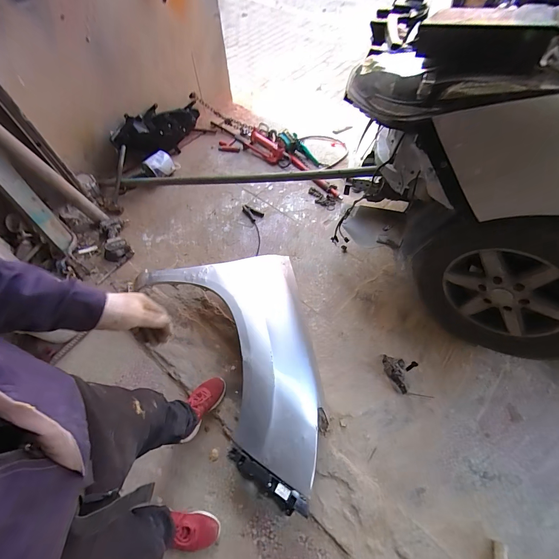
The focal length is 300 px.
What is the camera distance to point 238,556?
1034 mm

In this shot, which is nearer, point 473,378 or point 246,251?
point 473,378

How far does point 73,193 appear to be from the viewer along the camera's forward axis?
63.97 inches

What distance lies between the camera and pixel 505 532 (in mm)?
1038

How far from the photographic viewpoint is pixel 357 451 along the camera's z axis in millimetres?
1172

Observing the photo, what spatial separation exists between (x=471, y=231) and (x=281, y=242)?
1.019m

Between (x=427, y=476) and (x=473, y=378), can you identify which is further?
(x=473, y=378)

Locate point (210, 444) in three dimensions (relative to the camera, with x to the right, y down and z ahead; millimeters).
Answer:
(-280, 669, 1205)

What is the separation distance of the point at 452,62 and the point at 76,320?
1051 mm

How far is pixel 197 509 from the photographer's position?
1.107 m

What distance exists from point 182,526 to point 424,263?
4.408ft

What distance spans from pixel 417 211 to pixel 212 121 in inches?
71.69

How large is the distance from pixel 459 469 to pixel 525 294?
709 mm

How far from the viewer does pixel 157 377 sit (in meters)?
1.364

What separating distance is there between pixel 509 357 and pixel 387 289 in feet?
1.962

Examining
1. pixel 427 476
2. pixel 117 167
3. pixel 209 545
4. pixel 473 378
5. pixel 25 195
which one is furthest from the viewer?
pixel 117 167

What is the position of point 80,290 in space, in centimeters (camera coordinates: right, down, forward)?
(-32.9, 1.8, 49.3)

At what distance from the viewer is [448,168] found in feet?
2.900

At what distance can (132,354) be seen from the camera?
139.3 cm

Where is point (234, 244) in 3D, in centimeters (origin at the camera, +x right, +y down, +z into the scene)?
(-26.0, -20.5, 173.5)

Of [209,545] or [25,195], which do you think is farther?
[25,195]

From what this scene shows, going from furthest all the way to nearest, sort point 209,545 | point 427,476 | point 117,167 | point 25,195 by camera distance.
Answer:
point 117,167 > point 25,195 > point 427,476 > point 209,545

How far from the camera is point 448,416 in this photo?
1239mm
